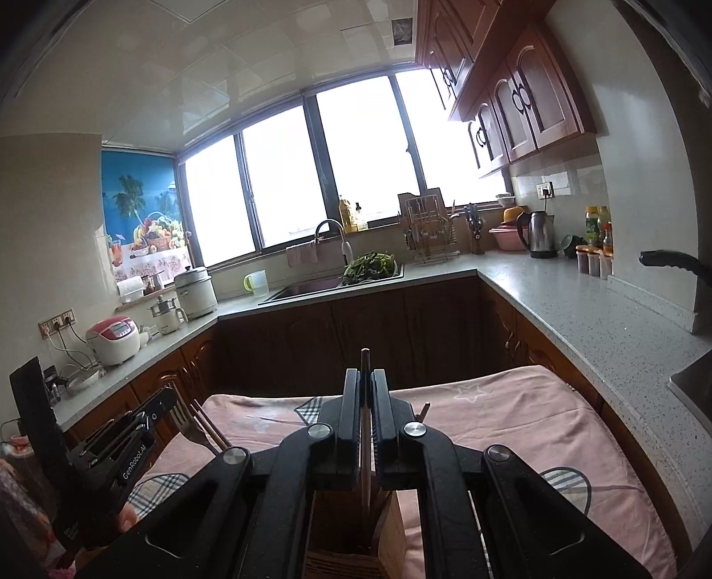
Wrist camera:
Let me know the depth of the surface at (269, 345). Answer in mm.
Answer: 1452 millimeters
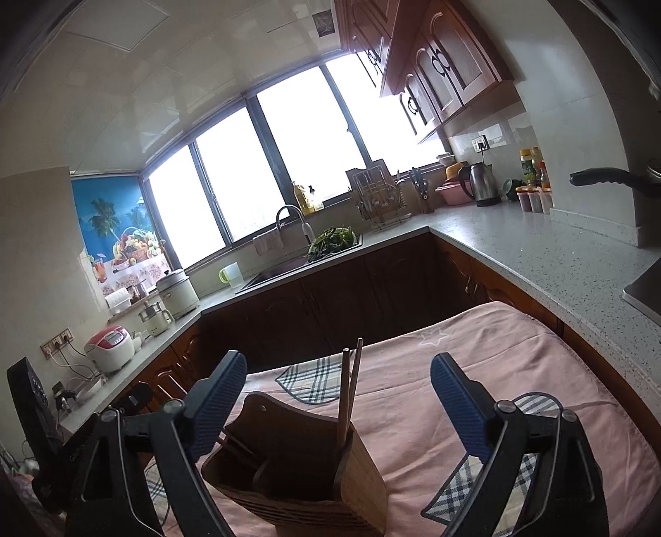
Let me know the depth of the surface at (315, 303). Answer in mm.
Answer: 1357 millimeters
